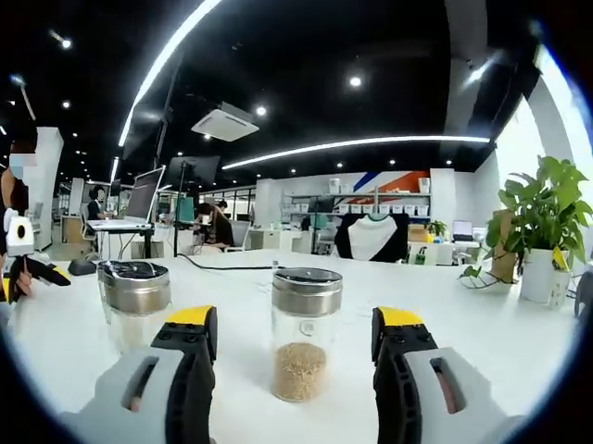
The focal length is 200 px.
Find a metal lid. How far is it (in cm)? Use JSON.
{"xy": [303, 291], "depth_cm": 12.2}
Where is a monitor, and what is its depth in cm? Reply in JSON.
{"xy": [146, 182], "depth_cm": 67.6}
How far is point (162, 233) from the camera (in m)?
1.756
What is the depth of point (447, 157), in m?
3.626
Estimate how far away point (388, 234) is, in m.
0.922
